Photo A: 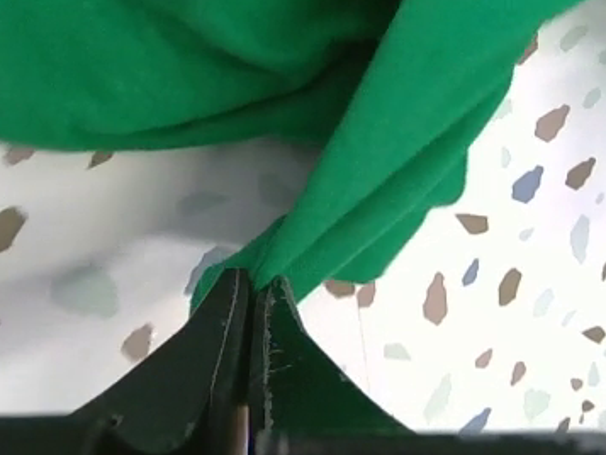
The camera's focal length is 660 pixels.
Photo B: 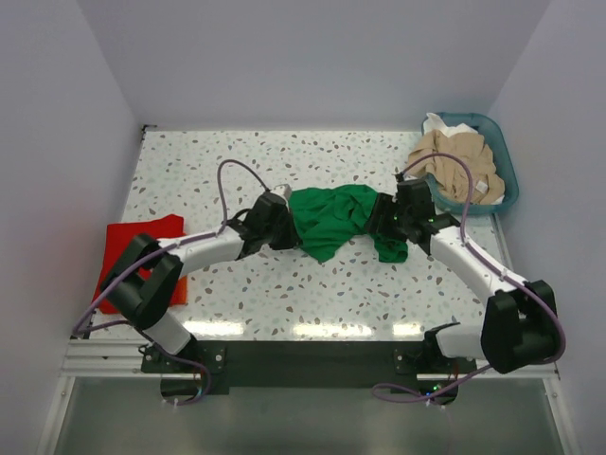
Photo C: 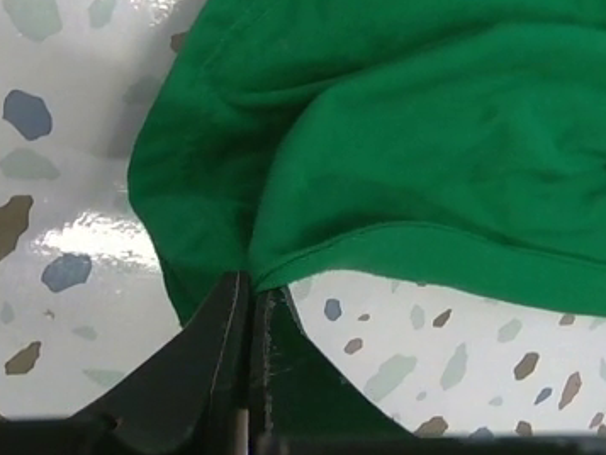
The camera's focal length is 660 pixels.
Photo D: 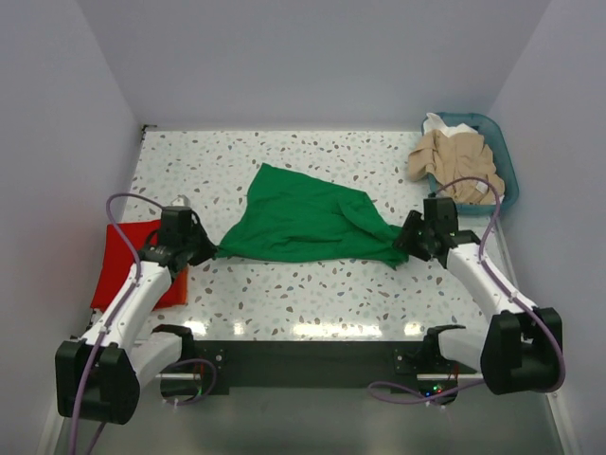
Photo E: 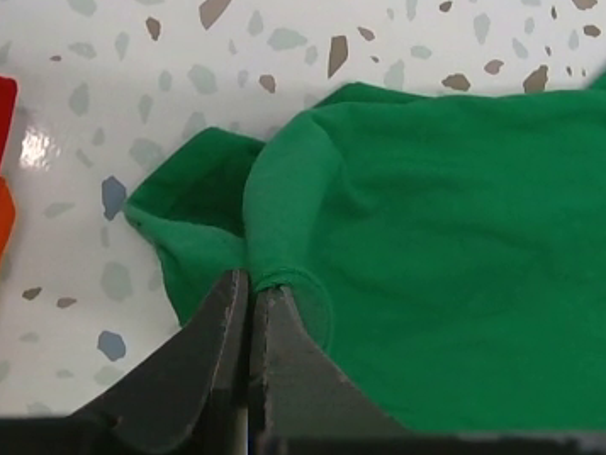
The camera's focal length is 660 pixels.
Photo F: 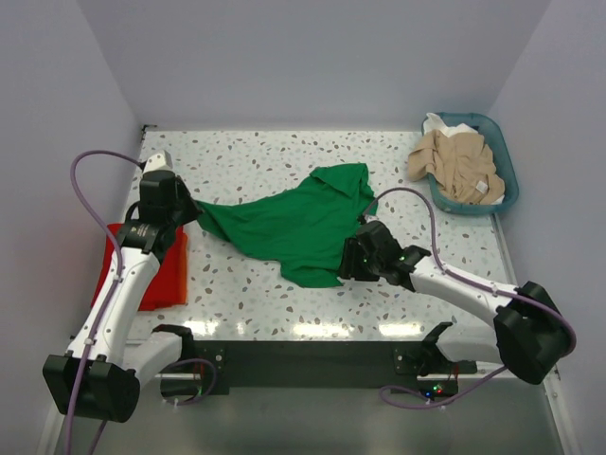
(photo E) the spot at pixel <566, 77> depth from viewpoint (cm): 43
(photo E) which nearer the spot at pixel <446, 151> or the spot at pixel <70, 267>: spot at pixel <70, 267>
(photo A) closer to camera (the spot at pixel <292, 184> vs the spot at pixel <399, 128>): spot at pixel <399, 128>
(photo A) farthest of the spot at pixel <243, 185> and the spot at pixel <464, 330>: spot at pixel <464, 330>
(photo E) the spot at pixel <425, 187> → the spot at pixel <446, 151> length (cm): 3
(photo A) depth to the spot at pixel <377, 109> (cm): 17
